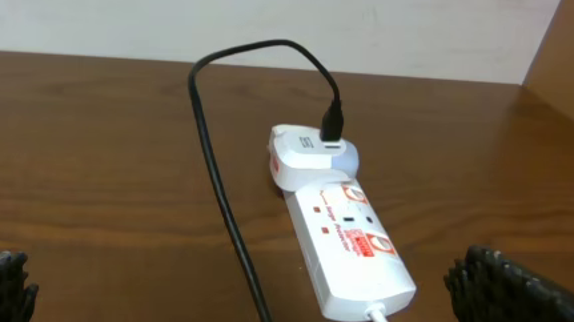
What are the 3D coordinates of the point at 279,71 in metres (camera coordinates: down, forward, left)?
(-0.133, 0.635, 0.013)

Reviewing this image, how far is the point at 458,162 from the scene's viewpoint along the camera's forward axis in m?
0.495

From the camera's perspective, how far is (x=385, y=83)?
657mm

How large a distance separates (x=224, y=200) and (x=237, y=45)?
0.304 metres

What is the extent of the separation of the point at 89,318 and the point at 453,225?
12.08 inches

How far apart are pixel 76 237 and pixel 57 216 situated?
30 mm

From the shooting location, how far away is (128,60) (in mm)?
585

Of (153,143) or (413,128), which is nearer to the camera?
(153,143)

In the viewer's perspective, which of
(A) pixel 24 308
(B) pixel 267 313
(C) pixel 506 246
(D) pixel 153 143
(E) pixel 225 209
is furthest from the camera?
(D) pixel 153 143

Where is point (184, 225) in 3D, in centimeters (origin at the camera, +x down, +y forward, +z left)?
(5.1, 34.1, 8.2)

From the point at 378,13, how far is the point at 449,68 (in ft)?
0.518

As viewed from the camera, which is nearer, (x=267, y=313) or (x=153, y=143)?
(x=267, y=313)

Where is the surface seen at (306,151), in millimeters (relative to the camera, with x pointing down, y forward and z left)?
(-8, 354, -15)

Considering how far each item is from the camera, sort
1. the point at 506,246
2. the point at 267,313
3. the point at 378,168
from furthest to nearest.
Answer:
1. the point at 378,168
2. the point at 506,246
3. the point at 267,313

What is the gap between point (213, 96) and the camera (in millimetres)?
537

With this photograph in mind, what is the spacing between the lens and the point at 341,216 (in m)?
0.343

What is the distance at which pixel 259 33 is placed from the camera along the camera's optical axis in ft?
1.972

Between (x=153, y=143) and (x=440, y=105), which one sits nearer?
(x=153, y=143)

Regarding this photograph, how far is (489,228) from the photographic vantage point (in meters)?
0.411

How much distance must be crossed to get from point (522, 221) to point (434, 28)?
339mm

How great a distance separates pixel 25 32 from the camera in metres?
0.525

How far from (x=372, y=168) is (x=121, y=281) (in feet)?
0.895

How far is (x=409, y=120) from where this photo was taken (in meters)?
0.565
